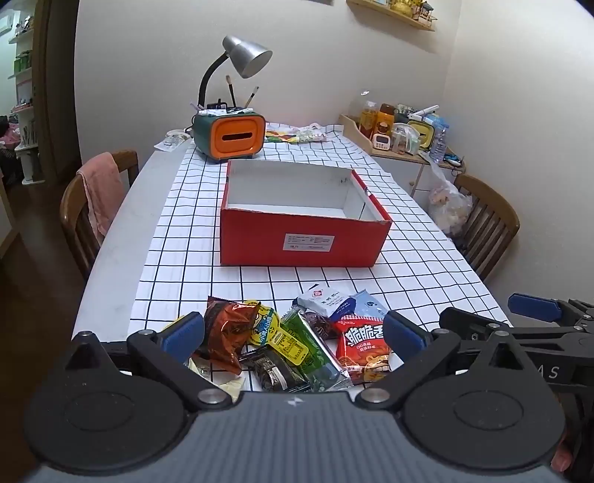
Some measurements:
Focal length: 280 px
The desk lamp at 247,56 is how far from the camera in mm? Answer in JSON.
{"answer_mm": 742}
How far is the green bar at 314,353 from where the picture was taken in mm? Answer in JSON.
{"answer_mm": 315}
how far behind the yellow packet at 277,334, depth-wise, is the checked cloth at 427,260 in mm? Answer in JSON.
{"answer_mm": 224}
what is distance of point 403,68 to the camera
Answer in mm. Answer in JSON.
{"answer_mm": 1123}
Need depth of the brown foil packet at 227,331 from the camera. Answer in mm. Answer in JSON.
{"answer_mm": 306}
Tell me how far into the scene the red packet at 363,347 sits, measured from the camera. Answer in mm. Answer in JSON.
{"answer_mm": 334}
Looking at this photo, would you say point 163,316 is nearer to the camera than point 379,272? Answer in JSON.
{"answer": true}
is point 201,254 further away than 1000mm from cam
Answer in JSON.
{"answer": false}
